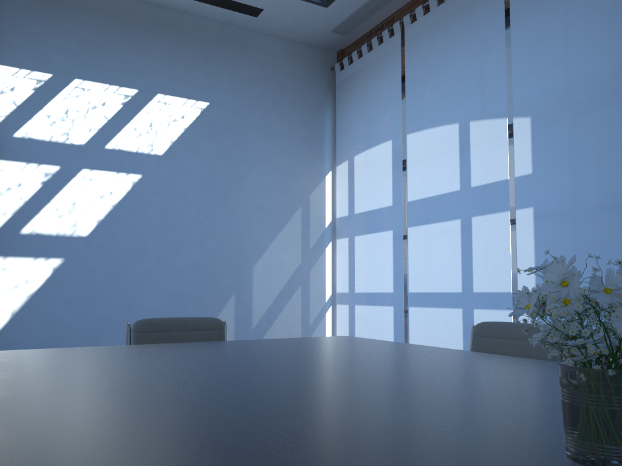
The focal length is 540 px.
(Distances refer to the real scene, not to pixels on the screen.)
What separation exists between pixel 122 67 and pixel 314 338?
3.81 meters

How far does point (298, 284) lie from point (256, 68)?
2.47 m

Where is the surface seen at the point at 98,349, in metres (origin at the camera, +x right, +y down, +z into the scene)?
(-0.93, 0.41, 2.35)

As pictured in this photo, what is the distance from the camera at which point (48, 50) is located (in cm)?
498

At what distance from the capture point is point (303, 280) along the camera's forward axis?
6.14 meters

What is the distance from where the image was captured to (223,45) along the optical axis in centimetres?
584

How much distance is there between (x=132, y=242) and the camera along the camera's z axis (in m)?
5.24

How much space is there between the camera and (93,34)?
5180 millimetres

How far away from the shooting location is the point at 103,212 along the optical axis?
16.8ft

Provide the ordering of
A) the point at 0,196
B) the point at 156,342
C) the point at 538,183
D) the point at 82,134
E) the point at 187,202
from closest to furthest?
the point at 156,342, the point at 538,183, the point at 0,196, the point at 82,134, the point at 187,202

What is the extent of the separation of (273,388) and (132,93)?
4708 mm

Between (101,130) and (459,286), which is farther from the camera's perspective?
(101,130)

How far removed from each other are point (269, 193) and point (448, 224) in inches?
85.1

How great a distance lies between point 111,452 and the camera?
819 mm

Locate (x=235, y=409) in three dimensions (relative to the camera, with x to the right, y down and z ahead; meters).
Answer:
(-0.16, 0.33, 1.13)

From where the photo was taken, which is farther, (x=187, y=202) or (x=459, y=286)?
(x=187, y=202)

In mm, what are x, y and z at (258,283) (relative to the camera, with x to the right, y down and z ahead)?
(-572, 318, 5862)

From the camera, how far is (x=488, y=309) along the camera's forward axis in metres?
4.26

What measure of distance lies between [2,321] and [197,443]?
4541 mm

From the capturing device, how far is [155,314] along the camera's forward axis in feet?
17.4

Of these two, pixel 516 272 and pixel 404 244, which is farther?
pixel 404 244

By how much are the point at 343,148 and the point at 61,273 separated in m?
3.27

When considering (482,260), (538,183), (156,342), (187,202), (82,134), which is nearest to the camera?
(156,342)
